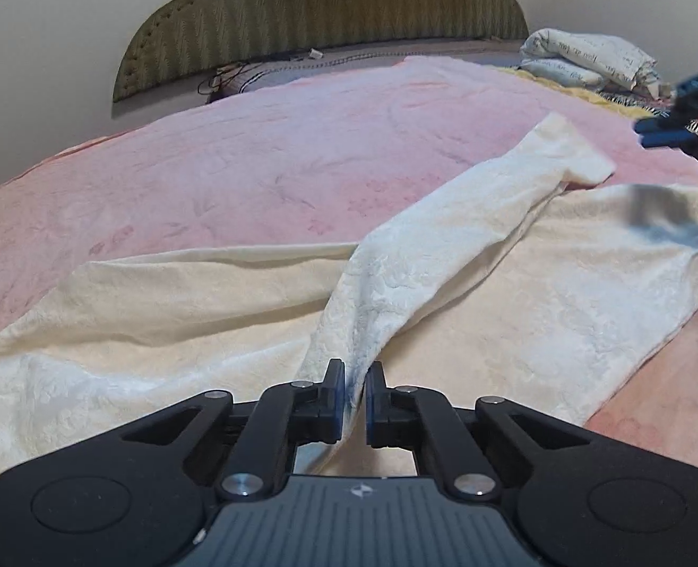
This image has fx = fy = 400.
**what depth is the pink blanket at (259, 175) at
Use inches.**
Approximately 15.5 inches.

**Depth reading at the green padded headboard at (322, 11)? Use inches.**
52.1 inches from the camera.

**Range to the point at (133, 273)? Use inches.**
Maybe 9.0 inches.

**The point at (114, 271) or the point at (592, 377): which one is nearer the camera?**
The point at (592, 377) is nearer.

